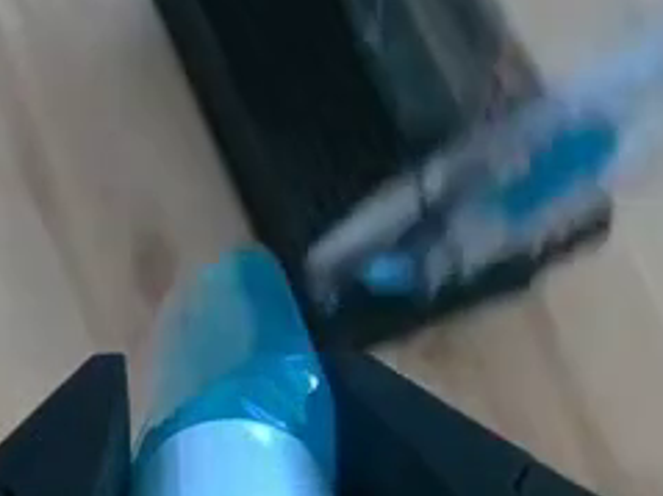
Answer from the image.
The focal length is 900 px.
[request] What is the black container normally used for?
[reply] It is normally used for holding or organizing small items.
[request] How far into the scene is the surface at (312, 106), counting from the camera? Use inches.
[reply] 12.9 in
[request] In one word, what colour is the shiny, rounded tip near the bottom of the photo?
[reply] Blue
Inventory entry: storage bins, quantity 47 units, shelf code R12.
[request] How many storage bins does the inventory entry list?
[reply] 47 units
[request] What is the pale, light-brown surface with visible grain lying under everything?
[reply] It is a wooden surface, like a tabletop.
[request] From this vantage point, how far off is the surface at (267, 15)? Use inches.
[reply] 13.0 in
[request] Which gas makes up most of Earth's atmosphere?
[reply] Nitrogen
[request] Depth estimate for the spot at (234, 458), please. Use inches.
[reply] 3.2 in
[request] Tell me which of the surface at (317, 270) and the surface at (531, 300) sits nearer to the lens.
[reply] The surface at (317, 270)
